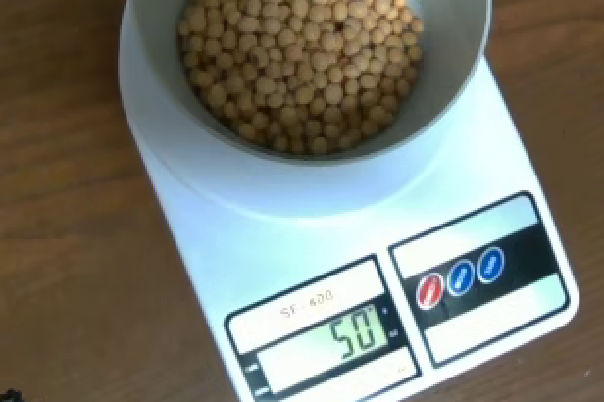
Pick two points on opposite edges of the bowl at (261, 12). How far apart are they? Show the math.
True size ≈ 11.8 cm
Edges: (134, 12), (489, 12)
Size in pixels = 489 - 134 = 355 px
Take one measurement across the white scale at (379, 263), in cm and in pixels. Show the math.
True size ≈ 15.0 cm
Edges: (177, 241), (507, 110)
Size in pixels = √((507 - 177)² + (241 - 110)²) = 355 px
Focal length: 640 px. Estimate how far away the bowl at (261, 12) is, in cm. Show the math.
Distance = focal length × true size / size in pixels = 640 × 11.8 / 355 = 21.3 cm
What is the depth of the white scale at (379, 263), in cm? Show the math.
Distance = focal length × true size / size in pixels = 640 × 15.0 / 355 = 27.0 cm
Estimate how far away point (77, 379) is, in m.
0.267
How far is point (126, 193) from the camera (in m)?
0.278
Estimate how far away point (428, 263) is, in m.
0.268
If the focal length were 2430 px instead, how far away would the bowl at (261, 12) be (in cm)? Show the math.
Distance = focal length × true size / size in pixels = 2430 × 11.8 / 355 = 80.8 cm
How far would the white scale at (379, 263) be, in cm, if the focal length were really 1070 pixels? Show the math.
Distance = focal length × true size / size in pixels = 1070 × 15.0 / 355 = 45.2 cm
